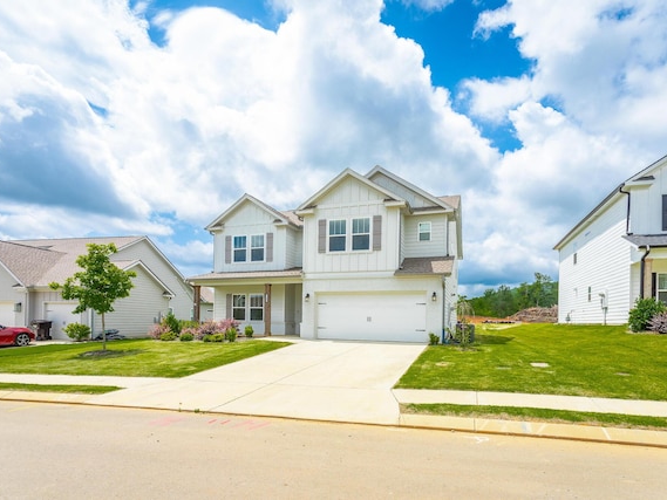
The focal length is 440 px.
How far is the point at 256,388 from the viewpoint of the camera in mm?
10137

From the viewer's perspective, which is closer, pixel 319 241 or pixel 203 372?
pixel 203 372

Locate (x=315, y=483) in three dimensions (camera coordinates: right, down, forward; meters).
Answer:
(-0.19, 2.51, 4.70)

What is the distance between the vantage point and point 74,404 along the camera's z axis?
938cm

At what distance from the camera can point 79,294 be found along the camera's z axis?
55.2 feet

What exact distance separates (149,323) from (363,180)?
16.7m

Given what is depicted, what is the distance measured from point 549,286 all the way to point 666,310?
39.7 meters

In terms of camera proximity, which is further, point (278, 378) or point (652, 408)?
point (278, 378)

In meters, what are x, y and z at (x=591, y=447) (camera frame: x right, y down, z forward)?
(3.57, 2.74, 5.91)

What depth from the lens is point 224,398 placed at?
9208mm

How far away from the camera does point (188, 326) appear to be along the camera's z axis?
2174cm

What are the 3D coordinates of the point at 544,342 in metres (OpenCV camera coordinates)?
(9.03, 3.96, 18.34)

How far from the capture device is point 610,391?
873cm

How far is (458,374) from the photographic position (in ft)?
35.6

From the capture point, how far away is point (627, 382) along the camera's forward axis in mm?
9438

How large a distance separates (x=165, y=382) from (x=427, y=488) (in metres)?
8.62

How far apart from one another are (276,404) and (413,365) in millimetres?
5052

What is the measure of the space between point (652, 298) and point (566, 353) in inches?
222

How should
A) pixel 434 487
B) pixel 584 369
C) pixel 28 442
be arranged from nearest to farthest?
1. pixel 434 487
2. pixel 28 442
3. pixel 584 369

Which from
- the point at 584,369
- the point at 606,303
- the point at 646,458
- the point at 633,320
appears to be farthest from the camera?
the point at 606,303

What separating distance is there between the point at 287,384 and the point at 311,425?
10.9 ft

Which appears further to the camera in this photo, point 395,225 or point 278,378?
point 395,225

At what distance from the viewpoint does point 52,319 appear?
970 inches
